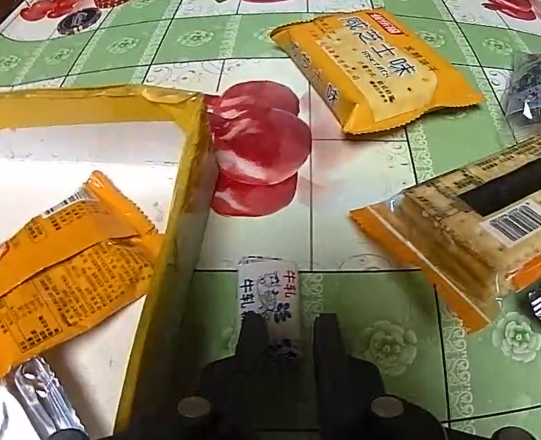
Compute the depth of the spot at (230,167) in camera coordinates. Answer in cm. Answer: 18.3 cm
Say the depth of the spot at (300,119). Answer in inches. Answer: 7.8 in
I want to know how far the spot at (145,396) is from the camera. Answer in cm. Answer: 10.1 cm
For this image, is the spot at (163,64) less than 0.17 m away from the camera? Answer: no
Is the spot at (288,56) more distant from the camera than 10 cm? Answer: yes
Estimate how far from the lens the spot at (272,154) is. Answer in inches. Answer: 7.3 in
